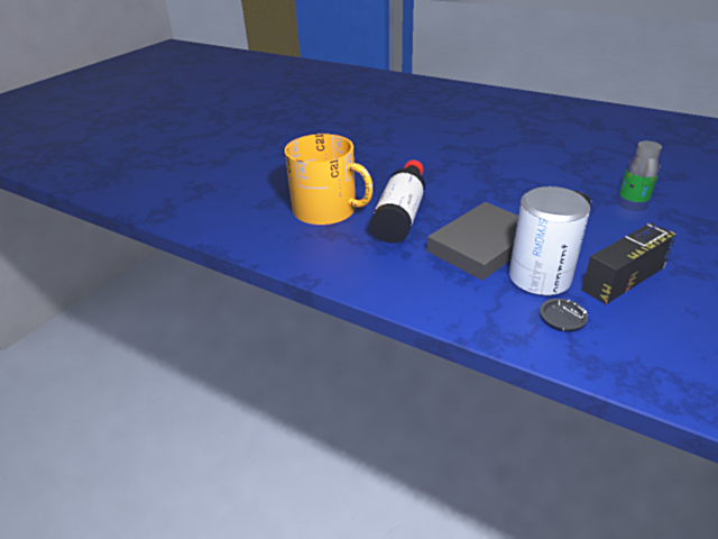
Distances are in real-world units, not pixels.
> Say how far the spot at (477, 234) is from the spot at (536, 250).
approx. 0.11 meters
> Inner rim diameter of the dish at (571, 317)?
approx. 0.04 meters
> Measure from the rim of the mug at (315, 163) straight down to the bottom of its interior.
approx. 0.10 meters
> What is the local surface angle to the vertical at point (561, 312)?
approx. 90 deg
